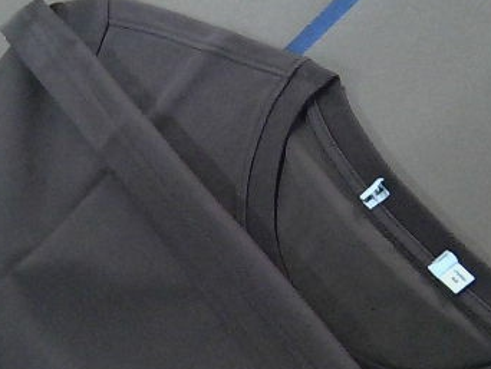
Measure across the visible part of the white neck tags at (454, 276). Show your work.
Physical size ~ 1.9 cm
Edge pixels: (436, 258), (466, 288)
Size in pixels = sqrt((466 - 436)**2 + (288 - 258)**2) = 42 px
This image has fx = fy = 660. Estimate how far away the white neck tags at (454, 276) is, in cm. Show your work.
Distance from the camera = focal length * physical size / size in pixels = 660 * 1.9 / 42 = 29.9 cm
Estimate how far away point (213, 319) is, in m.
0.37
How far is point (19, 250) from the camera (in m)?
0.42
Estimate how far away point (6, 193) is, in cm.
42.5
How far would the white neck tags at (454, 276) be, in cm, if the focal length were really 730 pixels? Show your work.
Distance from the camera = focal length * physical size / size in pixels = 730 * 1.9 / 42 = 33.0 cm
